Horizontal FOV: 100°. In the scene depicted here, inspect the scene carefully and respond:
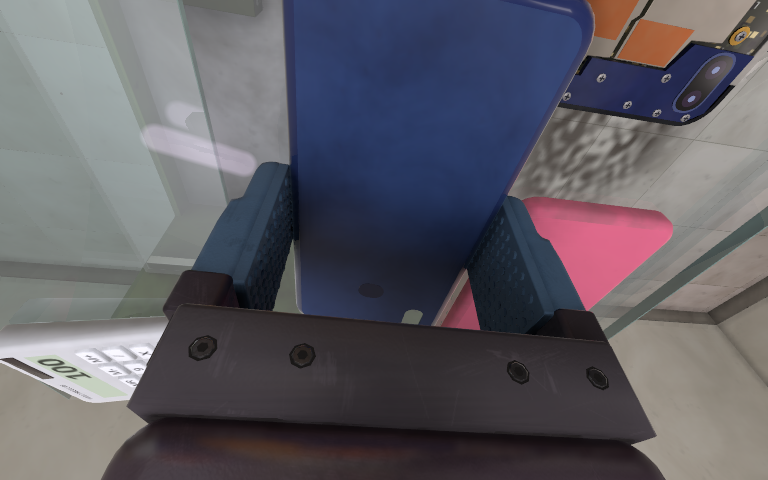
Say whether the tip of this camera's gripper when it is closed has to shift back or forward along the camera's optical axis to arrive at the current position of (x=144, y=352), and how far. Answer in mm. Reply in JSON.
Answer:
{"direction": "forward", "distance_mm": 77}

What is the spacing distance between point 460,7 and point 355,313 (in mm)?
137

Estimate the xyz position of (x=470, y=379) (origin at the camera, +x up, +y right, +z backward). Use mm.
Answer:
(-27, 17, -63)

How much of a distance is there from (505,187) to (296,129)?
0.070 metres

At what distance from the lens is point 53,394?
1.295 meters

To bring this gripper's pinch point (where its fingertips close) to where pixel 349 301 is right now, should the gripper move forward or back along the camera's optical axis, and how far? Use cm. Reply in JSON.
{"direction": "forward", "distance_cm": 3.1}

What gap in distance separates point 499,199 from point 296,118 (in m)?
0.071

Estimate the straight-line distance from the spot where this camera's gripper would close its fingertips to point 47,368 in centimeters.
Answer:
26.4

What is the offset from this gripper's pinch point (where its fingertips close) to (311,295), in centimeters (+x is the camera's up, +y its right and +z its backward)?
(-3.7, -3.8, -3.0)

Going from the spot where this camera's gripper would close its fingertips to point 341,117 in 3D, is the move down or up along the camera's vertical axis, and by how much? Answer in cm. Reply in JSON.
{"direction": "up", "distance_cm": 2.7}

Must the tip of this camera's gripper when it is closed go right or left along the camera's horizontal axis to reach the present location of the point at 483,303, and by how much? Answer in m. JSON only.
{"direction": "right", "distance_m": 0.036}

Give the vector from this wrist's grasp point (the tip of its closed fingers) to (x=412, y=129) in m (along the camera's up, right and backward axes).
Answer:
(0.024, 0.006, 0.035)

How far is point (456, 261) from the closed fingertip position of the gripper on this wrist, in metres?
0.034

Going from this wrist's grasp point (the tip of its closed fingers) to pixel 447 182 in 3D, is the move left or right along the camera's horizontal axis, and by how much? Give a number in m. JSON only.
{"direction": "right", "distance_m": 0.019}

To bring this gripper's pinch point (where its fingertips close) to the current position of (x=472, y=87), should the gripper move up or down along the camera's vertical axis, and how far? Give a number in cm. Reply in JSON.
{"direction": "up", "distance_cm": 3.1}

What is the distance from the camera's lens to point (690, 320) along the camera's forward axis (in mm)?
2127

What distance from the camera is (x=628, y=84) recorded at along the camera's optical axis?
10.4 cm

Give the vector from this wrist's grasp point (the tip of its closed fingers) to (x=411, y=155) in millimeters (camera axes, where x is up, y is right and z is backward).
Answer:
(17, 7, 29)

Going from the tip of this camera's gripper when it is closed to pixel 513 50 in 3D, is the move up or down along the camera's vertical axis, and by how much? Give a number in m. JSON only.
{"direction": "up", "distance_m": 0.037}

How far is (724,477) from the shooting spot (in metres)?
1.488
